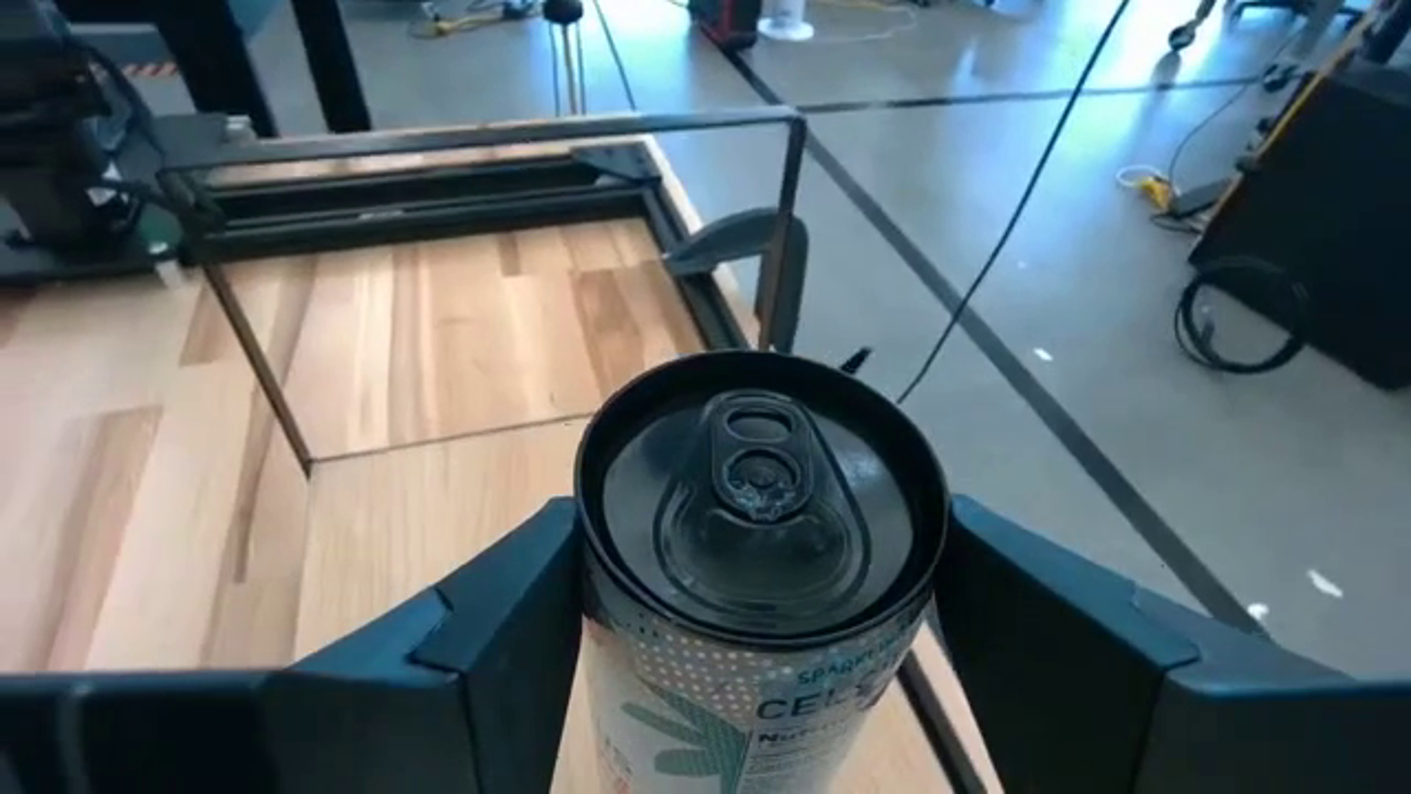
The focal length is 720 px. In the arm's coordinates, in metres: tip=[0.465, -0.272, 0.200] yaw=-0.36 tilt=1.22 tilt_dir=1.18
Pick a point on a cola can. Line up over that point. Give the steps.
Cola can: pixel (761, 495)
Going straight down, the gripper lands at: (768, 522)
Error right in the picture ≈ -0.002 m
Error up in the picture ≈ -0.003 m
Picture right, in the arm's axes = (cos(yaw), sin(yaw)) = (cos(-0.36), sin(-0.36)) = (0.936, -0.352)
Picture up, in the arm's axes = (-sin(yaw), cos(yaw)) = (0.352, 0.936)
Move = error right × picture right + error up × picture up = -0.002 × (0.936, -0.352) + (-0.003) × (0.352, 0.936) = (-0.003, -0.002) m
New position = tip + move = (0.465, -0.272) + (-0.003, -0.002) = (0.462, -0.274) m
Length of the move = √((-0.003)² + (-0.002)²) = 0.004 m
Already lined up (within 0.02 m)? 0.004 < 0.02, so yes
